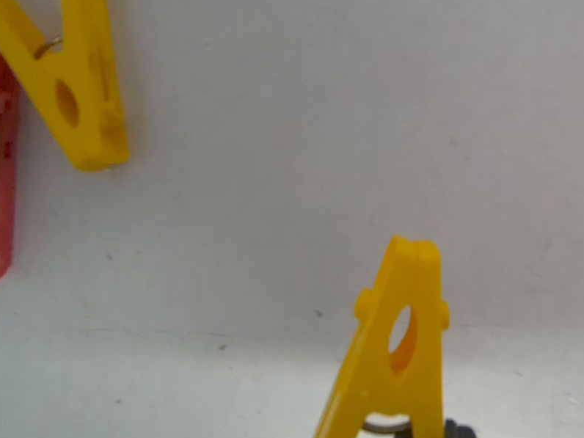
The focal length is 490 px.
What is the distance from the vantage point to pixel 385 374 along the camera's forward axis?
0.272ft

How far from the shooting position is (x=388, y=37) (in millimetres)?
128

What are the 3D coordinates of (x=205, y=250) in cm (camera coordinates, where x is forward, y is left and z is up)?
(14.5, 2.1, -0.7)

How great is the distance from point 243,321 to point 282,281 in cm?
1.5

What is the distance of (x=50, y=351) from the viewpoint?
157 mm

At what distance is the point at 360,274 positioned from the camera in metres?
0.14

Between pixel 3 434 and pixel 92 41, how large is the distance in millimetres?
102

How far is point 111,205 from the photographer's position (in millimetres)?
149

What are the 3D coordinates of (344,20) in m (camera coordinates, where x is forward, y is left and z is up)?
(0.130, -0.014, 0.050)

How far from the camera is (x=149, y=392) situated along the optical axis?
0.501ft

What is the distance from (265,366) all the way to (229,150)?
0.06 metres

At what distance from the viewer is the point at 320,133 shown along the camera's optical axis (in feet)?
0.44

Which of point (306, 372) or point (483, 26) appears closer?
point (483, 26)

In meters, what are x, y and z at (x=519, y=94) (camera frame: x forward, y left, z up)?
(0.122, -0.061, 0.032)

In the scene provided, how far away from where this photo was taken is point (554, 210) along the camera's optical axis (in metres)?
0.12

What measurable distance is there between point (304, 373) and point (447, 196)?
6.0 cm

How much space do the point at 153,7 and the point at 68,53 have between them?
23mm

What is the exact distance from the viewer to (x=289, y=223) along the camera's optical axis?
5.48 inches

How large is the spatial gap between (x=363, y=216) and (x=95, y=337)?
0.08 metres

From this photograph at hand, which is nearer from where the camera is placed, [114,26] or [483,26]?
[483,26]

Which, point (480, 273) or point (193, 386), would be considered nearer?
point (480, 273)
